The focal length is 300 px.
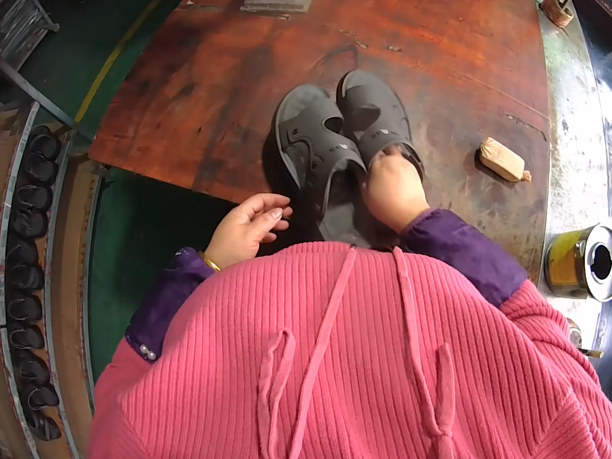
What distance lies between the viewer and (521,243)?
442 millimetres

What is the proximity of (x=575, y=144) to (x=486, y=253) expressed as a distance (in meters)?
0.498

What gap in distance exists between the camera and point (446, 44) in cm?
50.0

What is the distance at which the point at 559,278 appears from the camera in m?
0.387

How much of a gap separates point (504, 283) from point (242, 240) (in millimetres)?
302

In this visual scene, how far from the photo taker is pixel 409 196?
0.357 meters

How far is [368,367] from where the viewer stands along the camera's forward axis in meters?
0.185

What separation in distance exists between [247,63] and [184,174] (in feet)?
0.753

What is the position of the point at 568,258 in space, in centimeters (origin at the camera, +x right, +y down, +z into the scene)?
(44.0, 5.0, 36.8)

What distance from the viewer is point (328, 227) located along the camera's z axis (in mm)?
410

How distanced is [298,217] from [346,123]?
14.9 centimetres

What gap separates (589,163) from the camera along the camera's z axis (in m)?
0.466

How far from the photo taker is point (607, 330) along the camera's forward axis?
0.448 m

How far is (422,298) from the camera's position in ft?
0.722

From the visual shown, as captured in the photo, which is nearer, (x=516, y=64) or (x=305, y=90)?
(x=305, y=90)

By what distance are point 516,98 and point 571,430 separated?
0.632 m

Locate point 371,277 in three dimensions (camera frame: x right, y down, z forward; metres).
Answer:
(0.055, 0.040, 0.249)

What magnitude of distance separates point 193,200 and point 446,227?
928 mm

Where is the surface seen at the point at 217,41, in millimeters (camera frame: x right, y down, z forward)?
(-196, -363, 500)

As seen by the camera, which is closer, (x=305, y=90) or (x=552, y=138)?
(x=305, y=90)
